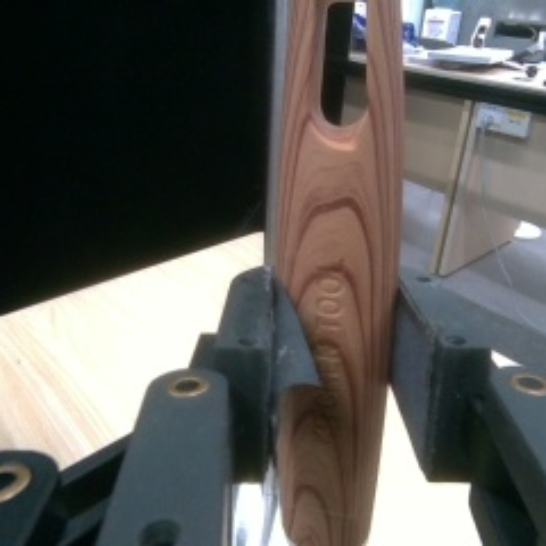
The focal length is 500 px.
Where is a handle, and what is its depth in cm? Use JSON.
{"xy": [344, 228], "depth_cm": 8.7}
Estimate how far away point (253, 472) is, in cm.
7.8
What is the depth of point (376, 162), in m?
0.084
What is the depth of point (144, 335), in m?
0.533
